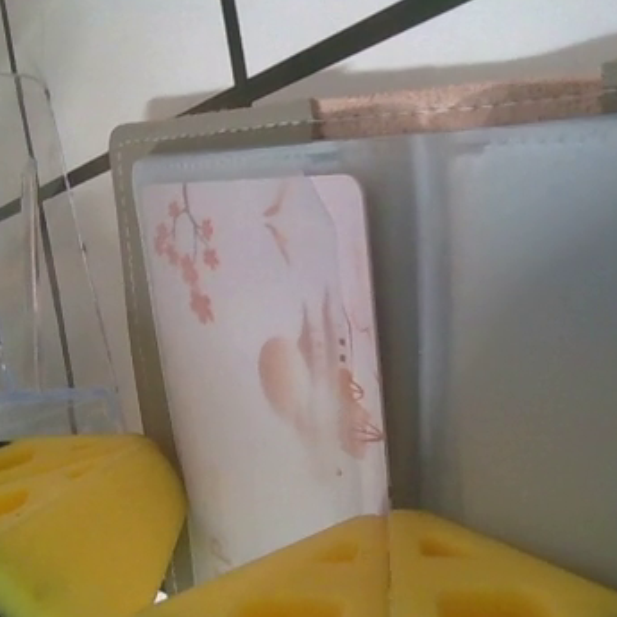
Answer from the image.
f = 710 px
**Robot: what's my move to the blossom-printed card located at (258, 265) in my own frame, on all axes? A rough figure will do.**
The fingertips will meet the blossom-printed card located at (258, 265) after a gripper-frame move of 2 cm to the left, 3 cm up and 2 cm forward.

